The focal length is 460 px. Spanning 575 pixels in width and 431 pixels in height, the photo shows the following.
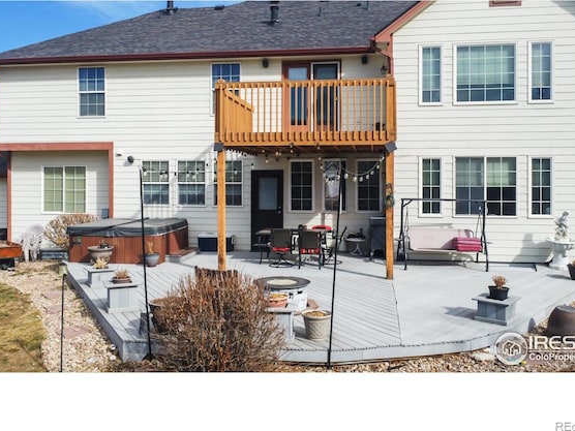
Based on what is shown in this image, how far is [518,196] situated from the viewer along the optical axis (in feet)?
33.7

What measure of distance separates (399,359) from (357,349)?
507 millimetres

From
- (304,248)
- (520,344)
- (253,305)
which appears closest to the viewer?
(253,305)

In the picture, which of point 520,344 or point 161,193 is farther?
point 161,193

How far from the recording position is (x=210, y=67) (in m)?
12.2

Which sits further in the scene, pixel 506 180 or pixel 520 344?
pixel 506 180

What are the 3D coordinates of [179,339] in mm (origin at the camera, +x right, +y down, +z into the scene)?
(-1052, 1208, 4476)

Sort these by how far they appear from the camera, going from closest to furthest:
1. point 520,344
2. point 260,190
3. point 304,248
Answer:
point 520,344 → point 304,248 → point 260,190

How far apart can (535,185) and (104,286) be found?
919 centimetres

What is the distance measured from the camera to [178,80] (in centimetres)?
1223

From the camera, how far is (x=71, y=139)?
41.3 feet

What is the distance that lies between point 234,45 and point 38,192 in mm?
6843

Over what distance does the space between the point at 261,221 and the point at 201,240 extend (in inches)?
64.1

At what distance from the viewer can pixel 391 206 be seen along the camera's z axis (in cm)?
863

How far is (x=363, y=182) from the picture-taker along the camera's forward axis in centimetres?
1165

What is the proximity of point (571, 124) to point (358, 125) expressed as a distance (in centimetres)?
468

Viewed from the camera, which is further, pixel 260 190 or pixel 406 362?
pixel 260 190

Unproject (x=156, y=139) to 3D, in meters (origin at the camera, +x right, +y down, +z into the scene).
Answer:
(-3.50, -2.05, 12.31)

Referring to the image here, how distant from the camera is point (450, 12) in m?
10.4

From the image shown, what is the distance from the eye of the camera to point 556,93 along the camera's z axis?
10101 mm

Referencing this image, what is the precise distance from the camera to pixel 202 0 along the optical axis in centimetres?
1499

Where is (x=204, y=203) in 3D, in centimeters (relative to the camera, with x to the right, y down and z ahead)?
(-223, -33, 1229)

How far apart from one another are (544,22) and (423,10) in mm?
2624
